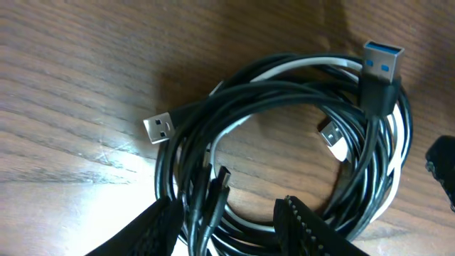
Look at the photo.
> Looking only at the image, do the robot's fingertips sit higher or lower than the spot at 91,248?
The robot's fingertips are higher in the image.
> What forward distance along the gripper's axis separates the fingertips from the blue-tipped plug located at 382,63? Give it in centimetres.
The blue-tipped plug located at 382,63 is 1.4 centimetres ahead.
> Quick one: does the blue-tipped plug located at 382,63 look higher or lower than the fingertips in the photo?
In the photo, the blue-tipped plug located at 382,63 appears higher than the fingertips.
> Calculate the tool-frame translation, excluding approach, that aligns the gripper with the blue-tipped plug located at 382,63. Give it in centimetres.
Go 5.6 centimetres to the right and 5.7 centimetres up.
